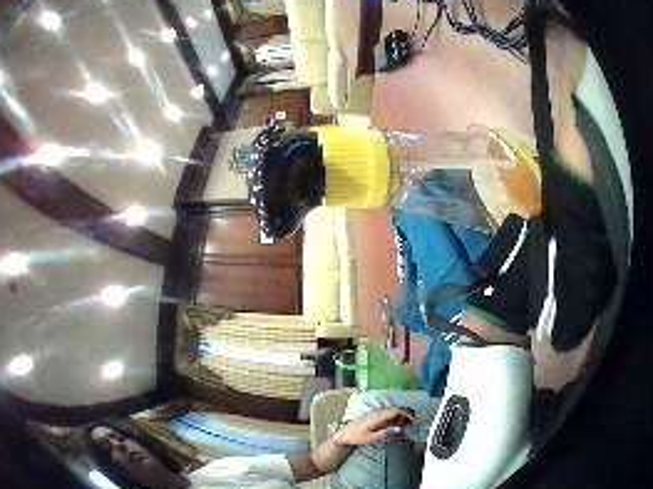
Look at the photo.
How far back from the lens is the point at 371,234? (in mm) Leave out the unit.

738

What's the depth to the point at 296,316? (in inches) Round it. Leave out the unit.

122

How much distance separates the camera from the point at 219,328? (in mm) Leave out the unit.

3005

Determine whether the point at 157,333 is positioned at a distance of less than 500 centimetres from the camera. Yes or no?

Yes

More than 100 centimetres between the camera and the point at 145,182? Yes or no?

Yes

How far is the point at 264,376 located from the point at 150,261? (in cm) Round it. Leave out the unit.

287

